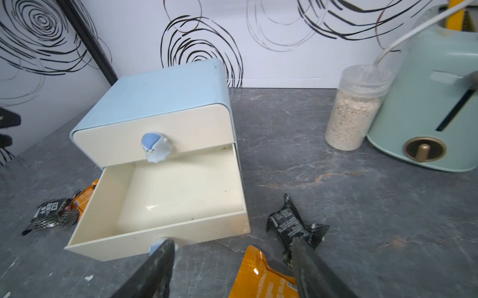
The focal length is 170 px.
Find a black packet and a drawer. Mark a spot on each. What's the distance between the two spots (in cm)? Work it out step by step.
Black packet: pixel (53, 214), depth ≈ 28.8 cm
Drawer: pixel (178, 199), depth ≈ 22.3 cm
Gap in the image plane ≈ 24.1 cm
Depth gap = 28.8 − 22.3 = 6.5 cm
Straight-line distance = √(gap in the image plane² + depth gap²) = √(24.1² + 6.5²) = 25.0 cm
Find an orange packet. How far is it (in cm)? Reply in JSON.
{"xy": [261, 282], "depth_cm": 18.7}
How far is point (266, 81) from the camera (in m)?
0.553
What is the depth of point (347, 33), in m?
0.426
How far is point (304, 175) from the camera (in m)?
0.288
